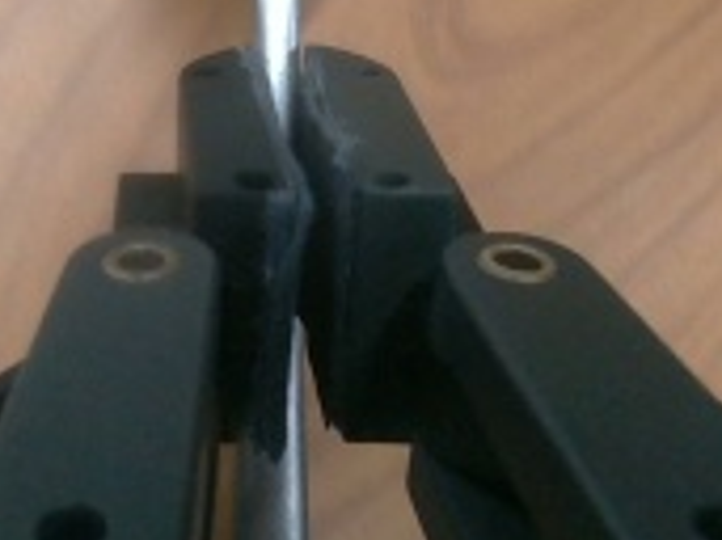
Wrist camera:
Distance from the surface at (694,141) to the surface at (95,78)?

Estimated: 0.093 meters.

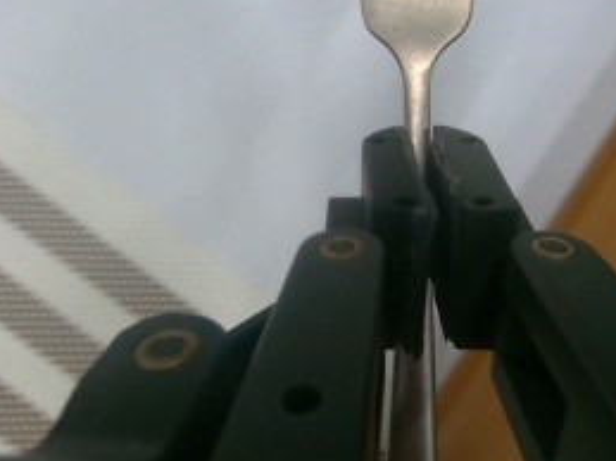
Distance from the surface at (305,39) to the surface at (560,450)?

Estimated: 0.136 meters.

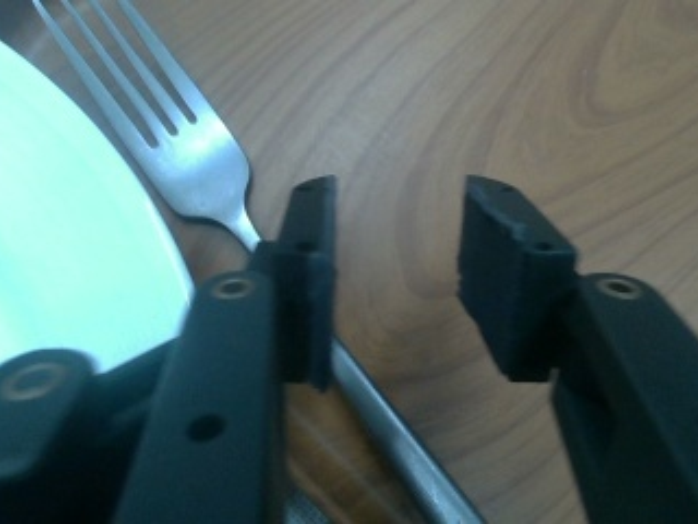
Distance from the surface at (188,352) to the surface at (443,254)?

Estimated: 0.080 meters.

